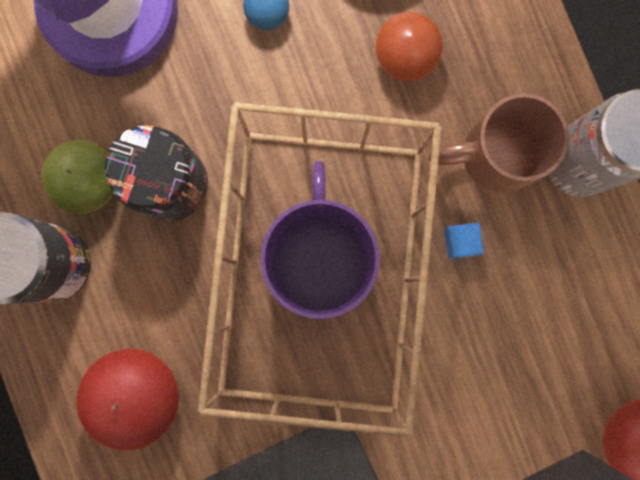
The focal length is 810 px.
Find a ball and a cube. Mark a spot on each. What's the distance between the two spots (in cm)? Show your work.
Ball: at (408, 46), depth ≈ 65.4 cm
Cube: at (463, 240), depth ≈ 67.3 cm
Gap across the image ≈ 16.4 cm
Depth gap = 67.3 − 65.4 = 1.9 cm
Straight-line distance = √(gap across the image² + depth gap²) = √(16.4² + 1.9²) = 16.5 cm
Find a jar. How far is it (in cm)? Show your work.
Pixel: (156, 173)
Opposite edges: (138, 211), (176, 135)
Size in pixels = √((176 − 138)² + (211 − 135)²) = 85 px
Physical size ≈ 6.4 cm
Depth = focal length × physical size ÷ size in pixels = 810 × 6.4 ÷ 85 = 61.0 cm
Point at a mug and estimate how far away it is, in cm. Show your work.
Pixel: (512, 144)
Opposite edges: (473, 178), (558, 109)
Size in pixels = √((558 − 473)² + (178 − 109)²) = 109 px
Physical size ≈ 9.4 cm
Depth = focal length × physical size ÷ size in pixels = 810 × 9.4 ÷ 109 = 69.9 cm
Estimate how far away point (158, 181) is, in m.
0.60
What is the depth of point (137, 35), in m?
0.68
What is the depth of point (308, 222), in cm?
69.7
